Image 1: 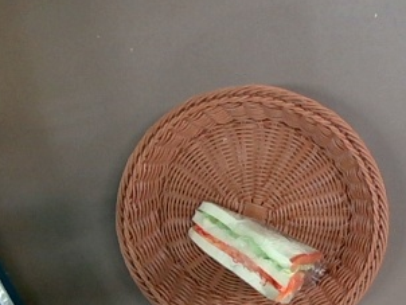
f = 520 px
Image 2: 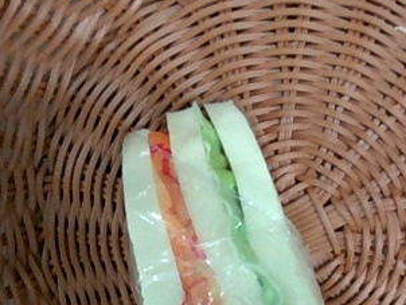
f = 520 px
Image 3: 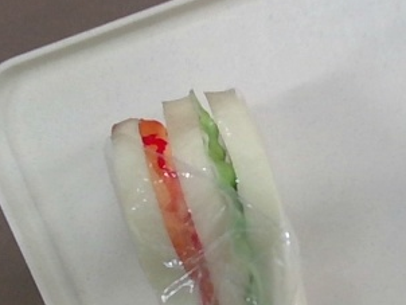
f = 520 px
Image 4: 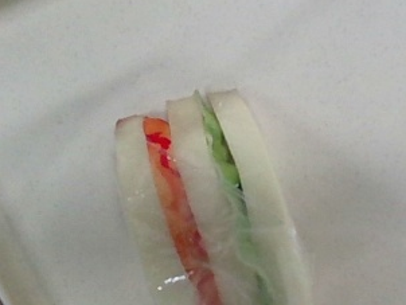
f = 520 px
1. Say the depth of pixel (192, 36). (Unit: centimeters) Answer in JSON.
{"value_cm": 19.5}
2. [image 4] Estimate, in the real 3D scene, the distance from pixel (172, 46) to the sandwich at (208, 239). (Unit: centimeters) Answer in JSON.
{"value_cm": 7.6}
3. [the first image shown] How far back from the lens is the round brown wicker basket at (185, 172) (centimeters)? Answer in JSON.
{"value_cm": 59.7}
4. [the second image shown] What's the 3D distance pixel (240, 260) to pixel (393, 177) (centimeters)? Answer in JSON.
{"value_cm": 8.3}
